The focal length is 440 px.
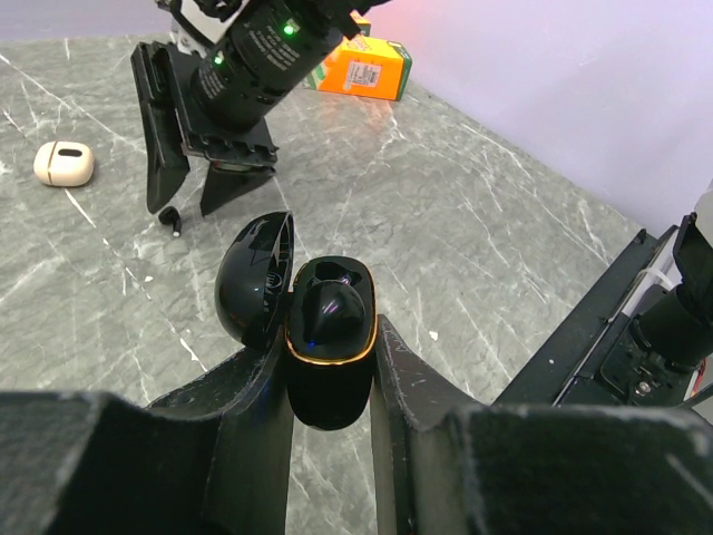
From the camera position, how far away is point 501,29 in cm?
68.9

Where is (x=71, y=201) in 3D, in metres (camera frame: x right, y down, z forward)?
(-0.256, -0.063, 0.391)

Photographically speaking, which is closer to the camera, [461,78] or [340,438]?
[340,438]

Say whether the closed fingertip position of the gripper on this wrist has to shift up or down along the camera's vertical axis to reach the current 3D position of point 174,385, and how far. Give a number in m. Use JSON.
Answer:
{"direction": "down", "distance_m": 0.061}

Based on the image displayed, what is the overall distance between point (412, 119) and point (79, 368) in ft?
1.837

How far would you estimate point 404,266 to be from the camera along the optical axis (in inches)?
17.21

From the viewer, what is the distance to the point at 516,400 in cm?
36.1

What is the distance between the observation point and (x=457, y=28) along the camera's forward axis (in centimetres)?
73.9

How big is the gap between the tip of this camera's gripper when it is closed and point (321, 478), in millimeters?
175

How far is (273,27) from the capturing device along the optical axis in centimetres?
25.6

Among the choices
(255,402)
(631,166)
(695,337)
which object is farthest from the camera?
(631,166)

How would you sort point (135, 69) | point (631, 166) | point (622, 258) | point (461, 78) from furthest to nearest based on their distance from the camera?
point (461, 78) → point (631, 166) → point (622, 258) → point (135, 69)

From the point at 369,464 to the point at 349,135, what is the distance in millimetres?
435

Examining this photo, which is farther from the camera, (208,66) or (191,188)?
(191,188)

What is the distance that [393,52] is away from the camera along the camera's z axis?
0.666 meters

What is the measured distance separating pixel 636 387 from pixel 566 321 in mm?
87

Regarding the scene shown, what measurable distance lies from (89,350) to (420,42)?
29.60 inches

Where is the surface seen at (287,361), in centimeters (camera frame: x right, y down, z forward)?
(-1.7, 2.3, 10.8)

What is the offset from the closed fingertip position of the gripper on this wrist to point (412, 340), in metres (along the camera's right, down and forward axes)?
(0.055, 0.042, 0.225)

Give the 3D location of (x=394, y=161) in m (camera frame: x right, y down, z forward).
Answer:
(0.053, -0.144, 0.576)

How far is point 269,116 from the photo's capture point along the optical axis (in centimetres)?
57.7

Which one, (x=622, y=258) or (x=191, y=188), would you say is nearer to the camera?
(x=191, y=188)

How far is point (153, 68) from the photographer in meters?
0.313

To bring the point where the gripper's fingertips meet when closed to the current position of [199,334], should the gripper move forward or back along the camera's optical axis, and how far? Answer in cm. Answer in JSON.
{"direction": "forward", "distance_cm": 18.0}

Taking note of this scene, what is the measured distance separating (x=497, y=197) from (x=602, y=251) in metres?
0.146

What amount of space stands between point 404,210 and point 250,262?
0.418 metres

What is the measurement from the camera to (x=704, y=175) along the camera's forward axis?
586 millimetres
